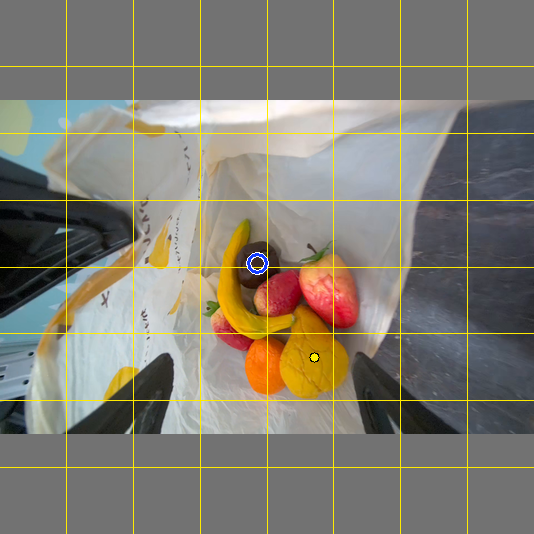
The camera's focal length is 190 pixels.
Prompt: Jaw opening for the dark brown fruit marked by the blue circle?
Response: 61 millimetres

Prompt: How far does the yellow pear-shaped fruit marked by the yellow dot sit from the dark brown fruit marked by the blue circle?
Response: 120 millimetres

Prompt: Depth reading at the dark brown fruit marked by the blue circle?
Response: 243 millimetres

